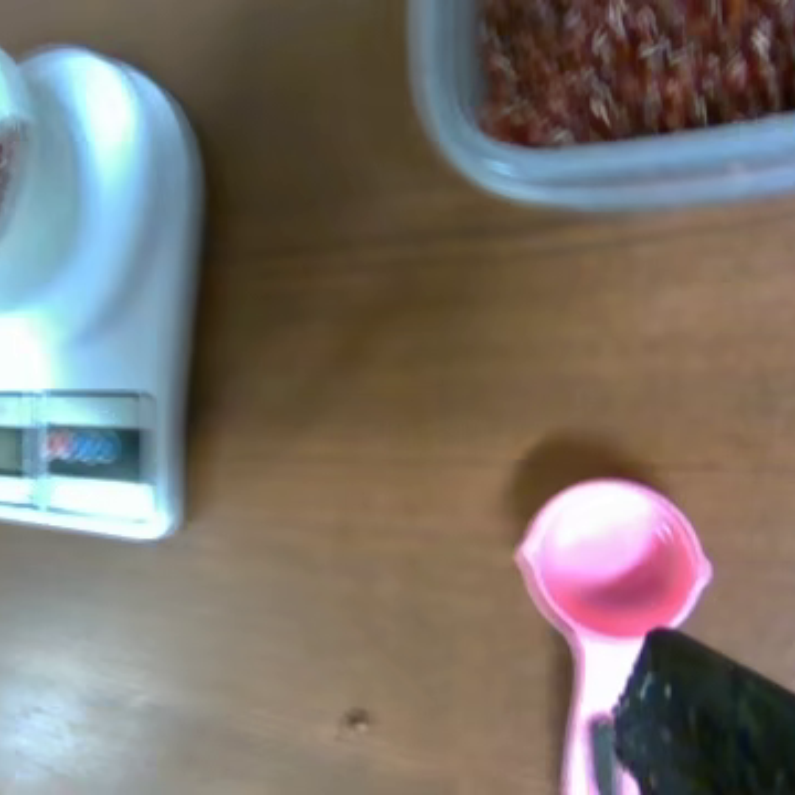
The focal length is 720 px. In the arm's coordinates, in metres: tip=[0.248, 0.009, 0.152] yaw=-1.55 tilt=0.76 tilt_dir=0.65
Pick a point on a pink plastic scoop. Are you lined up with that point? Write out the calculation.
Pink plastic scoop: pixel (610, 559)
Going straight down, the gripper lands at: (521, 582)
Gap right in the picture ~ 0.024 m
Gap up in the picture ~ 0.006 m
Picture right, in the arm's axes = (cos(yaw), sin(yaw)) = (cos(-1.55), sin(-1.55)) = (0.021, -1.000)
Picture up, in the arm's axes = (-sin(yaw), cos(yaw)) = (1.000, 0.021)
Move = gap right * picture right + gap up * picture up = 0.024 * (0.021, -1.000) + 0.006 * (1.000, 0.021) = (0.007, -0.024) m
New position = tip + move = (0.248, 0.009) + (0.007, -0.024) = (0.255, -0.015) m
Length of the move = sqrt(0.007**2 + (-0.024)**2) = 0.025 m
Lined up (within 0.02 m)? 0.025 >= 0.02, so no
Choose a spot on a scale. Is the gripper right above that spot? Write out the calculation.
Scale: pixel (60, 367)
Going straight down, the gripper lands at: (521, 582)
Gap right in the picture ~ -0.200 m
Gap up in the picture ~ 0.085 m
Picture right, in the arm's axes = (cos(yaw), sin(yaw)) = (cos(-1.55), sin(-1.55)) = (0.021, -1.000)
Picture up, in the arm's axes = (-sin(yaw), cos(yaw)) = (1.000, 0.021)
Move = gap right * picture right + gap up * picture up = -0.200 * (0.021, -1.000) + 0.085 * (1.000, 0.021) = (0.081, 0.202) m
New position = tip + move = (0.248, 0.009) + (0.081, 0.202) = (0.329, 0.211) m
Length of the move = sqrt(0.081**2 + 0.202**2) = 0.218 m
Lined up (within 0.02 m)? 0.218 >= 0.02, so no
